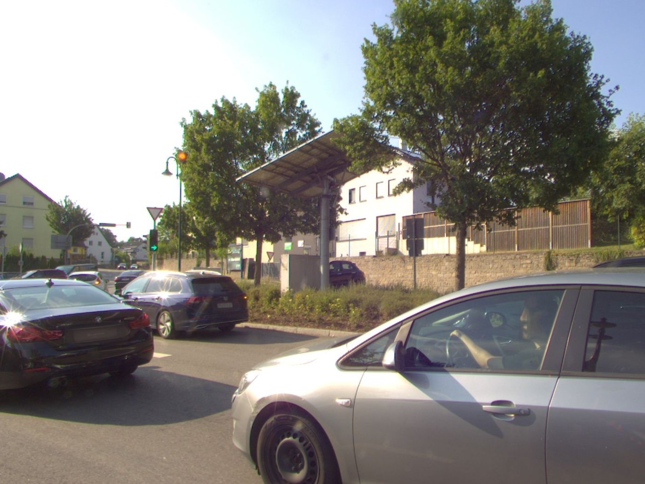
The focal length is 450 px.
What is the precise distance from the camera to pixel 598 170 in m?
8.79

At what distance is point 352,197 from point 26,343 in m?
38.6

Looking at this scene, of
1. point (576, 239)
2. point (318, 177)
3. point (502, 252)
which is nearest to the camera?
point (318, 177)

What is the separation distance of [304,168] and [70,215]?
51113 millimetres

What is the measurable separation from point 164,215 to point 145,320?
2471cm

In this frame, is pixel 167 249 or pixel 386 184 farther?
pixel 167 249

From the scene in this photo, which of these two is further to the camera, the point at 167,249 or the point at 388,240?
the point at 167,249

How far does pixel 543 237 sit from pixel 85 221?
5147 centimetres

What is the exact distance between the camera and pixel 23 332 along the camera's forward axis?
5226mm

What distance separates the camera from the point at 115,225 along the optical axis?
54.1 meters

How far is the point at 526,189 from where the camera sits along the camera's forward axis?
9014 mm

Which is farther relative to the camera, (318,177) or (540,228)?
(540,228)

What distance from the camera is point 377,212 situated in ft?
130

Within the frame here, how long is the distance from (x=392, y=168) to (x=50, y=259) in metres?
53.7

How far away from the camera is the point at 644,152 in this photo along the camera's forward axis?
65.5 feet

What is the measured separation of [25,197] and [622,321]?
7363 centimetres

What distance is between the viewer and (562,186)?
891 centimetres

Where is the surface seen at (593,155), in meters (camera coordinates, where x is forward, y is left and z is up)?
(8.24, -5.14, 1.59)

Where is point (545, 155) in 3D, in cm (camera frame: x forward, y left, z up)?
(863, -440, 165)

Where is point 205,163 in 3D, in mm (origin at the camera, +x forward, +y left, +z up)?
(16380, 4024, 2603)

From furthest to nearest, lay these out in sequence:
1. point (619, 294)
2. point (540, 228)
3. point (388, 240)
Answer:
1. point (388, 240)
2. point (540, 228)
3. point (619, 294)

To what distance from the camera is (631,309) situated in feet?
6.38

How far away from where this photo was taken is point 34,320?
5.13m
